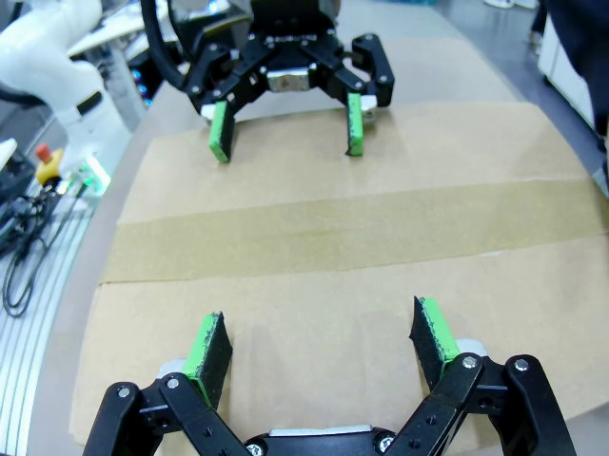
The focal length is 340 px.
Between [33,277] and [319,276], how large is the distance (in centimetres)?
61.2

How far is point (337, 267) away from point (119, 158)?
1.909 ft

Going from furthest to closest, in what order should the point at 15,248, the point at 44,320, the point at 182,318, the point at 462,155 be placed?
the point at 15,248 > the point at 44,320 > the point at 462,155 > the point at 182,318

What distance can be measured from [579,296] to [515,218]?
6.2 centimetres

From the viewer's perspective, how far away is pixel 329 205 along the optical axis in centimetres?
19.7

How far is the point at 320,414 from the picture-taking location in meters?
0.129

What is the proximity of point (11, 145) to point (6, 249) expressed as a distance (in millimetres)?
327

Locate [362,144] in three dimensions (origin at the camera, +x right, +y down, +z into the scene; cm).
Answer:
(3.7, -5.9, 21.9)

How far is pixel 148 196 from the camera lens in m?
0.226

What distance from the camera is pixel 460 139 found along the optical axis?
0.228 metres

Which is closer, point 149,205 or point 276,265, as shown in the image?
point 276,265

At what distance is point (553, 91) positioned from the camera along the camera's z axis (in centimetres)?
177.4

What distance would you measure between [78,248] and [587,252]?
69.2cm

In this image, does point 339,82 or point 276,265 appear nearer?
point 276,265

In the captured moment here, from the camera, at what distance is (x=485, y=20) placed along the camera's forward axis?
2.637 m

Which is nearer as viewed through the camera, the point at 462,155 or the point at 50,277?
the point at 462,155

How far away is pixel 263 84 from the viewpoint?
254 millimetres

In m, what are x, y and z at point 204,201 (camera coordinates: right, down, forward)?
(-0.065, -0.022, 0.215)

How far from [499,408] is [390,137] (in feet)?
0.633

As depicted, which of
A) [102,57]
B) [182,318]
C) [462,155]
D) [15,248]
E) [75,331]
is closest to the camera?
[182,318]

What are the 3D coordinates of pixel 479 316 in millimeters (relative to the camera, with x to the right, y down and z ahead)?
(80, 38, 143)

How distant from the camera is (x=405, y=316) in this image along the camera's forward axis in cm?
15.1

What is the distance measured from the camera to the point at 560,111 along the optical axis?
162.8 centimetres
